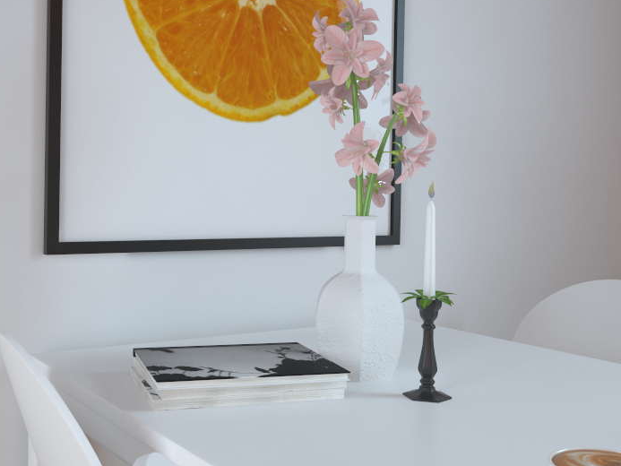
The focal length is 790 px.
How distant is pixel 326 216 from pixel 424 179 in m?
0.30

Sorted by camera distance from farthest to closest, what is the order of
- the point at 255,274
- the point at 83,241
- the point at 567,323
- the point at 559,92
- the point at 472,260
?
the point at 559,92 > the point at 472,260 > the point at 567,323 > the point at 255,274 > the point at 83,241

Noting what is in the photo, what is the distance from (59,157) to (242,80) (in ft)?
1.31

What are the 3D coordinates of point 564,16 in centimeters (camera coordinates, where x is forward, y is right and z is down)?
(212, 66, -57)

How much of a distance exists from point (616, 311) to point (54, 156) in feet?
3.93

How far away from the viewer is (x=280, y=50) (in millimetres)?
1570

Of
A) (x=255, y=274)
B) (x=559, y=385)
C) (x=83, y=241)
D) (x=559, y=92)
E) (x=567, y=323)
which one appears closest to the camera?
(x=559, y=385)

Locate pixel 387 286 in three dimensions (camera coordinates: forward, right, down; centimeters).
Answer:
(120, 11, 8)

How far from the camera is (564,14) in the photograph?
2113mm

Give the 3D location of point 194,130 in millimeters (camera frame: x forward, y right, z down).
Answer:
(1465, -216, -192)

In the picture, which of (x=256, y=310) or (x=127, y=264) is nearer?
(x=127, y=264)

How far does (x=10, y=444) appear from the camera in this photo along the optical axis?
1.30m

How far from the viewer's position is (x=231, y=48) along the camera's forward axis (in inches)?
59.2

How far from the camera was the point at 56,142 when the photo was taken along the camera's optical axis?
130 cm

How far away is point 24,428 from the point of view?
131 cm

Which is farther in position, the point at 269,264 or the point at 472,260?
the point at 472,260

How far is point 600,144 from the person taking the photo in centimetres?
223

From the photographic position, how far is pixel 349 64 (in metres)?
1.20

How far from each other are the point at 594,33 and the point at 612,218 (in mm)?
508

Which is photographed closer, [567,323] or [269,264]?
[269,264]

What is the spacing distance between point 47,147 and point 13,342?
0.49 metres

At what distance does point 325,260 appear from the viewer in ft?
5.52

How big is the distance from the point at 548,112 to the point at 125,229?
1.21m
